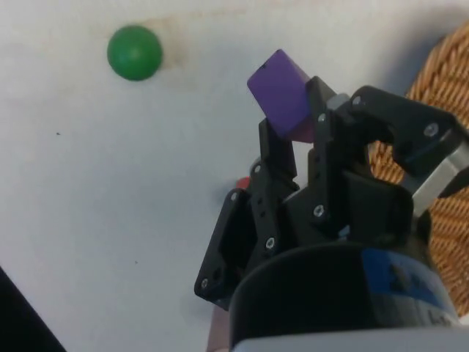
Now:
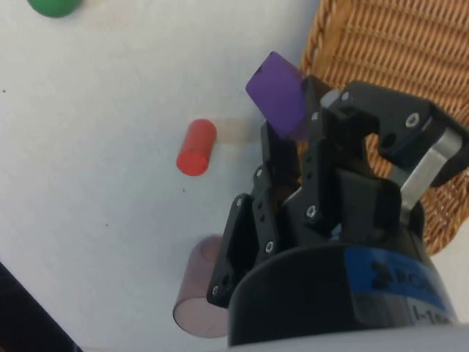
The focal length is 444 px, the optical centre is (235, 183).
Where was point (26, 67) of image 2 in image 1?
[87, 114]
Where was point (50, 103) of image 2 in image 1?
[104, 149]
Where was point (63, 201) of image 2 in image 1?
[97, 237]
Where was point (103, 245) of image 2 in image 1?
[129, 280]
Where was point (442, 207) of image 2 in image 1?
[467, 277]
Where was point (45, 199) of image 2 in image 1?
[79, 234]
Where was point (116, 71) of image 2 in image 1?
[177, 126]
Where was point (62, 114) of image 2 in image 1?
[114, 159]
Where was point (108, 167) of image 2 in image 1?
[149, 210]
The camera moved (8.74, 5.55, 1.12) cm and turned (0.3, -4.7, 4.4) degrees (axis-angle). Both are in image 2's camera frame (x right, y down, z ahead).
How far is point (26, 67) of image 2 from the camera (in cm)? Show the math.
Same point in image 1: (87, 114)
Lens distortion: small
With the camera's turn undone = (87, 114) rotated by (-0.3, 4.7, -4.4) degrees = (122, 128)
Shift in x = 122 - 26 = 96 px
Pixels from centre = 122 - 235 = -113 px
Depth = (focal length × move right - pixels from centre × move ahead) / shift = (444 × 8.74 - (-113) × 1.12) / 96 = (3880.56 - (-126.56)) / 96 = 4007.12 / 96 = 41.7 cm
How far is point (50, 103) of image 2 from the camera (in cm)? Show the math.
Same point in image 1: (104, 149)
Lens distortion: small
With the camera's turn undone = (104, 149) rotated by (-0.3, 4.7, -4.4) degrees = (141, 161)
Shift in x = 141 - 50 = 91 px
Pixels from centre = 141 - 235 = -94 px
Depth = (focal length × move right - pixels from centre × move ahead) / shift = (444 × 8.74 - (-94) × 1.12) / 91 = (3880.56 - (-105.28)) / 91 = 3985.84 / 91 = 43.8 cm
